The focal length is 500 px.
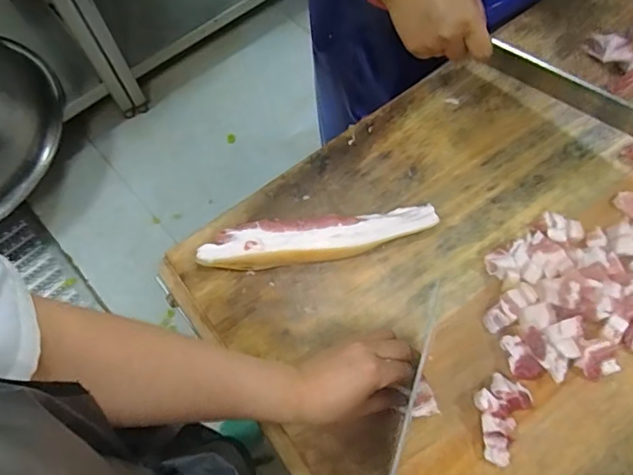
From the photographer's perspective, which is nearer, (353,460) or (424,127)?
(353,460)

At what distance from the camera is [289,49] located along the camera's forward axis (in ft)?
5.349

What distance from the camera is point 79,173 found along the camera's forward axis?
1.532 meters

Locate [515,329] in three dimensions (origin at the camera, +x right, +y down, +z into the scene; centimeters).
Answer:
(19.5, 9.0, 49.0)

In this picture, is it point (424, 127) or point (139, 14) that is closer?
point (424, 127)

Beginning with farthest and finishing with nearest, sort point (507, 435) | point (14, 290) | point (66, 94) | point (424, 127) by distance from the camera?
point (66, 94) → point (424, 127) → point (507, 435) → point (14, 290)

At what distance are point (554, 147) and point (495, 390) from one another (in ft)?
0.970

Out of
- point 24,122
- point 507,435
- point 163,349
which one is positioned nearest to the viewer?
point 163,349

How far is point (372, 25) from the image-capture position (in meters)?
0.686

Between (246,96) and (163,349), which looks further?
(246,96)

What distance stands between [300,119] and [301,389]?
3.983 ft

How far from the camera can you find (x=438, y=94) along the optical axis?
0.620 metres

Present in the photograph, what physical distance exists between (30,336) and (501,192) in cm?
47.3

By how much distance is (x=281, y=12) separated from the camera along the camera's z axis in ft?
5.708

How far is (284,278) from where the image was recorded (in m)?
0.527

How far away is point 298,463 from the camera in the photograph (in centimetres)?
45.8

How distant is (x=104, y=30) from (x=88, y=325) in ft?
4.136

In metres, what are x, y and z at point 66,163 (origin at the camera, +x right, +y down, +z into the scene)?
(-0.769, -0.227, 1.535)

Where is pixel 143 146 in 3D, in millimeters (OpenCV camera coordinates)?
(-539, -284, 1559)

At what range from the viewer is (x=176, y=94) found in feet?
5.350

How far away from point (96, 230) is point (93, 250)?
0.066 metres

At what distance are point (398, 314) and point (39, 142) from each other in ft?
4.110

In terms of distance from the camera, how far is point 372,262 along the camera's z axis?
532mm
